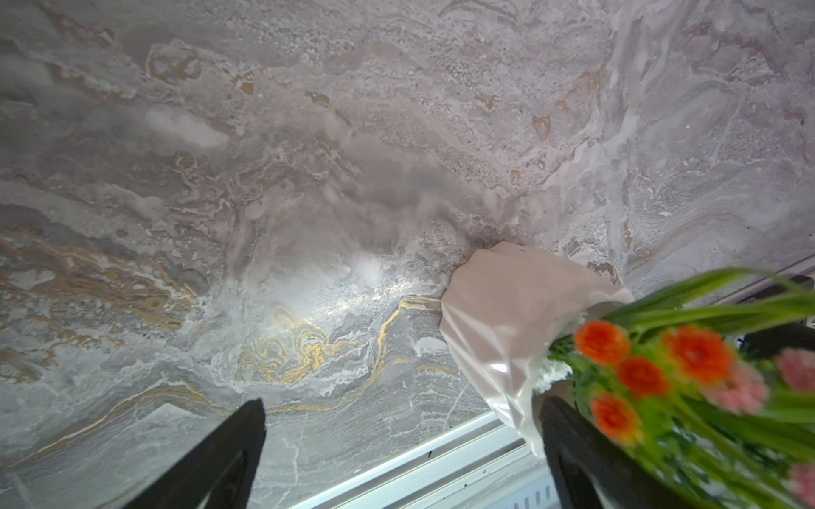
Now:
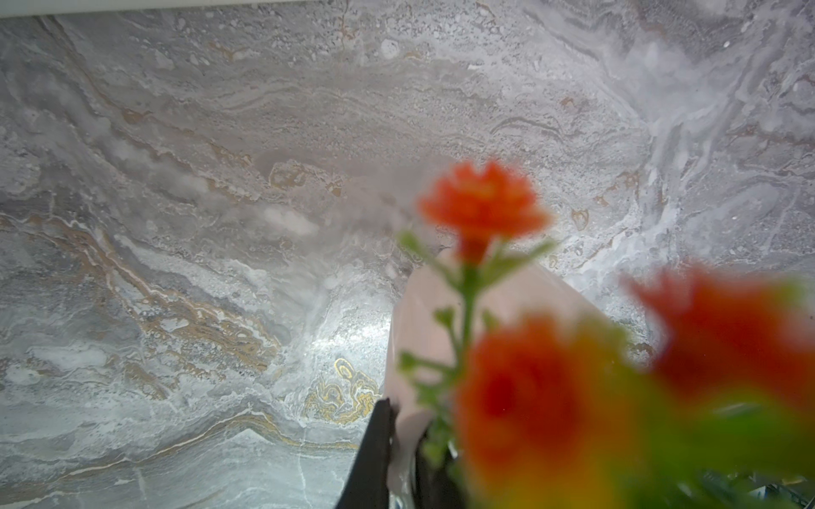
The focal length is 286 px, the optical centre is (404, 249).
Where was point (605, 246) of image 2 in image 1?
[567, 158]
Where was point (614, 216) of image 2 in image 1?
[576, 123]
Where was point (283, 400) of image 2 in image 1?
[208, 363]
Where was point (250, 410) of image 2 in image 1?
[165, 380]
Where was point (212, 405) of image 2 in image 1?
[110, 380]
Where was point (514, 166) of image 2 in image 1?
[468, 61]
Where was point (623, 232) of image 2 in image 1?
[585, 142]
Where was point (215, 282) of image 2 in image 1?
[87, 217]
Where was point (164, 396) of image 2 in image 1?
[35, 377]
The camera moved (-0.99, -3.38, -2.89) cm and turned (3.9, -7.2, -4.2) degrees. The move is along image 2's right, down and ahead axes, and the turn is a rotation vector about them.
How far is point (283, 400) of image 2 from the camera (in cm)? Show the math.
In image 1: (208, 363)
Lens distortion: small, but non-square pixels can throw off triangulation
Depth ≈ 19.9 cm
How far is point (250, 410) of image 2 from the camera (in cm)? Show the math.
In image 1: (165, 380)
Lens distortion: small, but non-square pixels can throw off triangulation
Depth ≈ 19.7 cm
